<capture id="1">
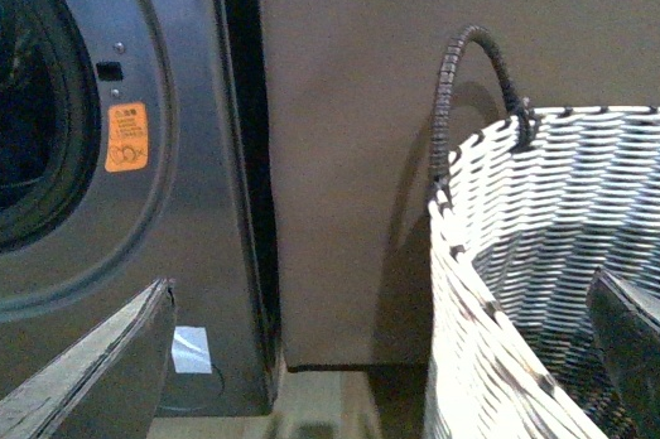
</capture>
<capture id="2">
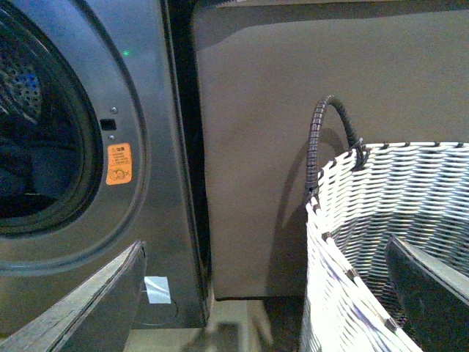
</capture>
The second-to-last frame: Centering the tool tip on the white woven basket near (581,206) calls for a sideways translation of 22.5 cm right.
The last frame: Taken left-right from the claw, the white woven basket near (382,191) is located 21.0 cm right.
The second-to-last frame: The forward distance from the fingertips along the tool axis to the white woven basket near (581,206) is 31.0 cm.
